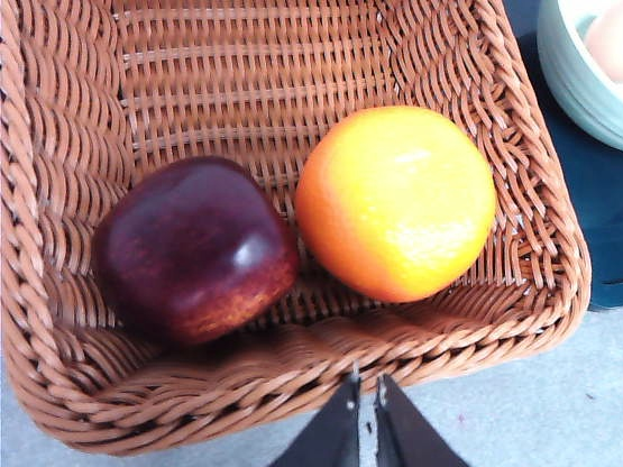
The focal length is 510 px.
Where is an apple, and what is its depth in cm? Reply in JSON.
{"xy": [195, 255], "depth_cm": 15.7}
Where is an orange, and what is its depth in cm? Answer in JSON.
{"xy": [395, 202], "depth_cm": 17.6}
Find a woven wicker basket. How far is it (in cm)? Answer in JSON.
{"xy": [118, 89], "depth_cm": 22.6}
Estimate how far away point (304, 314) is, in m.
0.220
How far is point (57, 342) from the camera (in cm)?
14.8
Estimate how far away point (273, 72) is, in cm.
24.6
